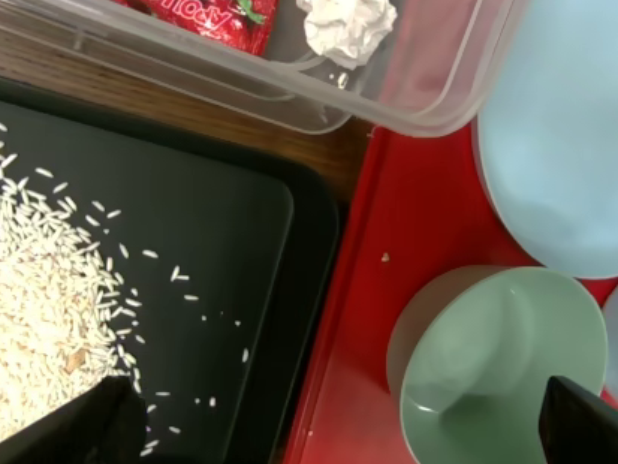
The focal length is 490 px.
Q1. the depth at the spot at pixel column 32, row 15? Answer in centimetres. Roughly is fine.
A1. 19 cm

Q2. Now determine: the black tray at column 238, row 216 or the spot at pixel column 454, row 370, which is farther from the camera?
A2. the spot at pixel column 454, row 370

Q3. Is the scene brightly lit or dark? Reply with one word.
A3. Bright

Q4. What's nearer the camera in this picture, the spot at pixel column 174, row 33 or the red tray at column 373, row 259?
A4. the spot at pixel column 174, row 33

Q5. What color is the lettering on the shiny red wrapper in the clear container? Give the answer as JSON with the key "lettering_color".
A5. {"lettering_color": "white"}

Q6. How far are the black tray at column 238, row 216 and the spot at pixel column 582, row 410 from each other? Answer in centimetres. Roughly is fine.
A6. 17 cm

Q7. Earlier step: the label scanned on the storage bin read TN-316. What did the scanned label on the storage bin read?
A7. The scanned label on the storage bin read TN-316.

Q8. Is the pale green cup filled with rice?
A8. No, the part of the pale green cup's inside that can be seen has no rice in it.

